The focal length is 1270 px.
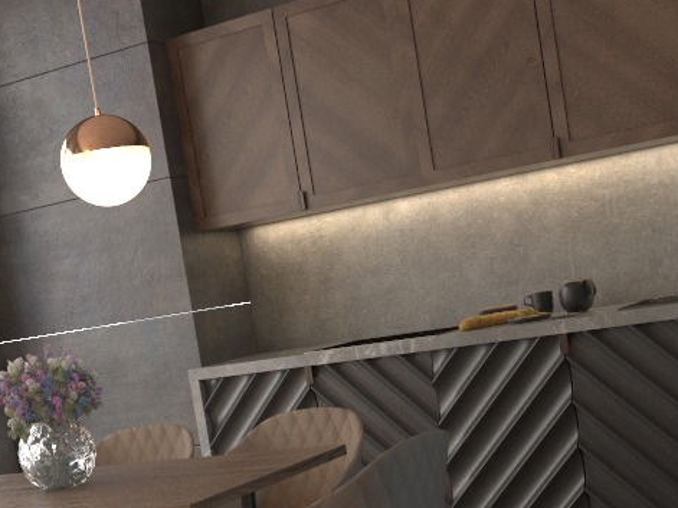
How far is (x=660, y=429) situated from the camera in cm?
460

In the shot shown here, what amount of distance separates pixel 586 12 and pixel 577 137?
458 mm

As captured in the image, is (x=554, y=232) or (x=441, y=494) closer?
(x=441, y=494)

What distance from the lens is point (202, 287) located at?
5.74m

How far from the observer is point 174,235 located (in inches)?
223

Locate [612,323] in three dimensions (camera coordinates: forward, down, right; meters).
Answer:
(4.66, 0.25, 0.99)

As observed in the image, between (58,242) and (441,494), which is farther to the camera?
(58,242)

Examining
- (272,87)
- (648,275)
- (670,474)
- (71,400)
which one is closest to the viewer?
(71,400)

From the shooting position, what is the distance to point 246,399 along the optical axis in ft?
17.8

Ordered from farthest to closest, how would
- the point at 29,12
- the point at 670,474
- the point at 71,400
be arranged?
the point at 29,12, the point at 670,474, the point at 71,400

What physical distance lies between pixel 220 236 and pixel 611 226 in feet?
5.88

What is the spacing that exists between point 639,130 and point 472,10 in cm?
82

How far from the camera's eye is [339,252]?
19.2 feet

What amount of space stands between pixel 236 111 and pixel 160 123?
34cm

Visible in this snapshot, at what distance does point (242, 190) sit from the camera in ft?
18.6

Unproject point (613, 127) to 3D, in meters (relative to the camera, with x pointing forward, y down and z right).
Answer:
(4.88, -0.47, 1.02)

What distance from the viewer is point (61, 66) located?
5.91 metres

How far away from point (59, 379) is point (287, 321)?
8.47ft

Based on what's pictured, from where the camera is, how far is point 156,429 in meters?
4.35

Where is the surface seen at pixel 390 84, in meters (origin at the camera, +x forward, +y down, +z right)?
(5.30, -0.68, 0.21)

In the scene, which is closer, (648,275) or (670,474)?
(670,474)

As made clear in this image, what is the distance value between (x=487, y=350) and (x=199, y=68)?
1.87 metres

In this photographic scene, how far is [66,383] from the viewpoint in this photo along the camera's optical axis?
3.47 meters
